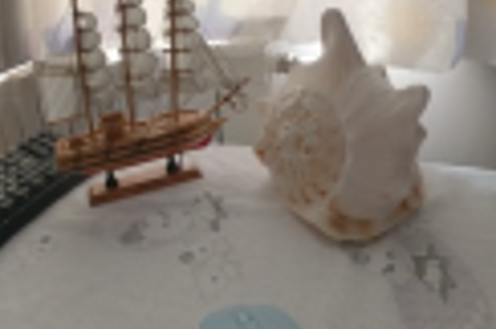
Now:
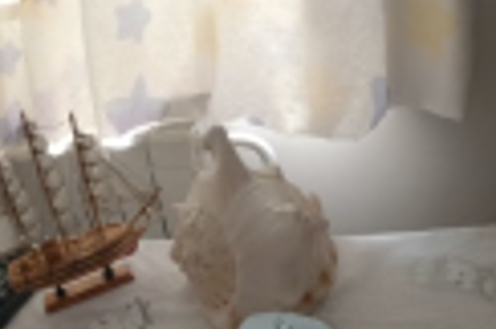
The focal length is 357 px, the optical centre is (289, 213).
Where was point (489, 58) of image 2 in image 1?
out of view
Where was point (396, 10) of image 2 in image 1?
out of view
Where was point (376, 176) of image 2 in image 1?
[441, 124]
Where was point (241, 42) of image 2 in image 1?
out of view
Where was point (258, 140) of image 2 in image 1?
hidden
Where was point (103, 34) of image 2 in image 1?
out of view
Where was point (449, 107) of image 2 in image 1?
out of view
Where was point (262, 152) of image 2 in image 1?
hidden
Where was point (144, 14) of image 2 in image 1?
out of view
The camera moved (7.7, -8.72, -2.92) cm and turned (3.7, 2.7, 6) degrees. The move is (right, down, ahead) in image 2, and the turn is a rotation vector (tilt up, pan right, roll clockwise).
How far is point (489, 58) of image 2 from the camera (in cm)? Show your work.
Match in image 1: out of view, so can't triangulate
Depth by eye ~ 55.1 cm
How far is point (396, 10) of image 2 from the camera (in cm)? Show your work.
Match in image 1: out of view, so can't triangulate
Depth by eye ~ 52.1 cm
